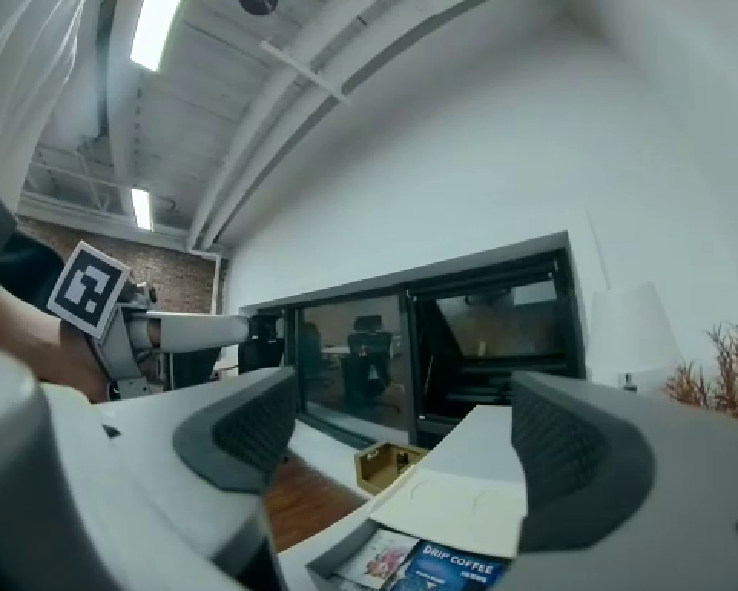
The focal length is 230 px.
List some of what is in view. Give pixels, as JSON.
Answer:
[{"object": "shallow box", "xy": [410, 577]}]

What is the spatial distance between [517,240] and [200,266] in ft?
13.991

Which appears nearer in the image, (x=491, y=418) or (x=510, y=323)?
(x=491, y=418)

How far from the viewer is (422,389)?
1.338 metres

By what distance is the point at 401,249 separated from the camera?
1120 mm

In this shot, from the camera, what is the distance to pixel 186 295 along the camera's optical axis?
3.232 metres

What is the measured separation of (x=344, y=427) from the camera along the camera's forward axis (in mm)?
1951

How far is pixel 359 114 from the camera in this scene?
1.351m

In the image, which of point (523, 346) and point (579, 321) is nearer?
point (579, 321)

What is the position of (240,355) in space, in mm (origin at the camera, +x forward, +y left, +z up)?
(1480, 863, -416)

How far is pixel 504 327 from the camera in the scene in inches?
48.13

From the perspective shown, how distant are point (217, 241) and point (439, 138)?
4.001 metres

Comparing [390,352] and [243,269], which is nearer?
[390,352]

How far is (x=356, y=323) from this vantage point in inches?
72.01

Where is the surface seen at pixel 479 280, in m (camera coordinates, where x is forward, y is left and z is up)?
(1.084, -0.559, 0.068)

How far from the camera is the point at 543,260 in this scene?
84.8 cm

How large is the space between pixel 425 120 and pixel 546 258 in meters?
0.989

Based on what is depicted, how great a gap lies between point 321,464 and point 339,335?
101.2cm
